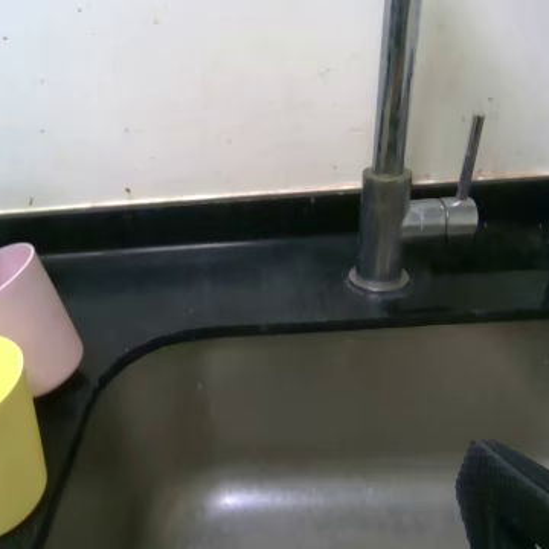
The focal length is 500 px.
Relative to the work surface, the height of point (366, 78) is 146 millimeters.
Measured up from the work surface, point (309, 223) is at 19 millimeters.
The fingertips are 160 millimeters off the work surface.
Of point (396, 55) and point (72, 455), point (396, 55) is higher.
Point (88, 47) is 188 millimeters above the work surface.
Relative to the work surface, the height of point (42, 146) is 107 millimeters.
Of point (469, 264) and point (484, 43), point (469, 264) is lower.
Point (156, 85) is 153 millimeters above the work surface.
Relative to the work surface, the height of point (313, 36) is 183 millimeters.
